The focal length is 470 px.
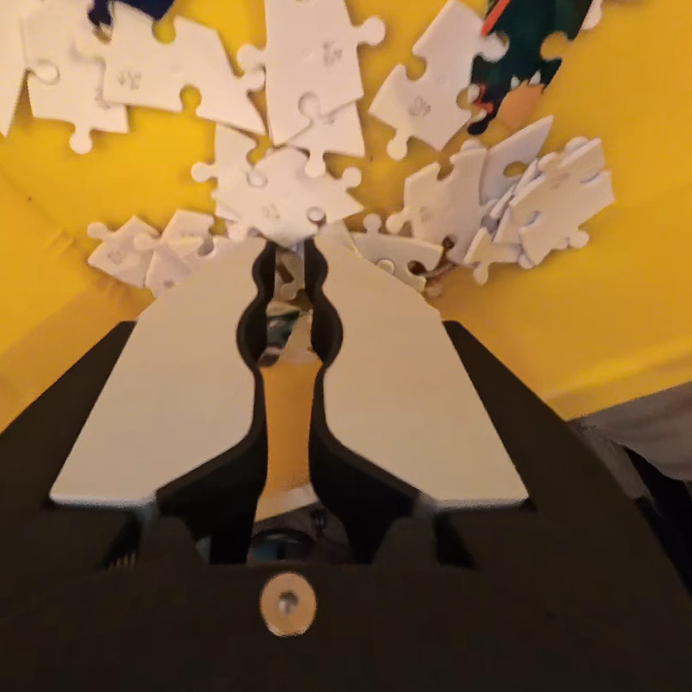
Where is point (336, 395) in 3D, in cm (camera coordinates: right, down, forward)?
(-0.2, 0.7, 8.0)

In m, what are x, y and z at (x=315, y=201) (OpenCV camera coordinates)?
(-0.009, -0.043, 0.130)

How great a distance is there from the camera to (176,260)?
5.44 inches

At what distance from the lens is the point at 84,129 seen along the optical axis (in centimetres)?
10.7

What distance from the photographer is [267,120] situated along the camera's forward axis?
0.114 metres

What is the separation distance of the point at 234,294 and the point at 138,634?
6.4 centimetres

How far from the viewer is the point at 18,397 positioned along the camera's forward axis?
4.32 inches

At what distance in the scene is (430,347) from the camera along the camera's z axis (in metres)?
0.091

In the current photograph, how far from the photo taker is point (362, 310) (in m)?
0.098

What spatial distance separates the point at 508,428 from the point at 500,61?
0.087 metres

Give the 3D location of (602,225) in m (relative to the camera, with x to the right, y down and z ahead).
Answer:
(0.077, -0.039, 0.149)

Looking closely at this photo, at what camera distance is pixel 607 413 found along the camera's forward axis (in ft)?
1.018

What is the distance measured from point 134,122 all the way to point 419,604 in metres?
0.120

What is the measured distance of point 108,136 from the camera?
112 millimetres

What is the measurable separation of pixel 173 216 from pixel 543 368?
11.3 cm

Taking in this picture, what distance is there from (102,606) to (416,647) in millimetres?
32

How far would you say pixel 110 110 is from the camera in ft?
0.345
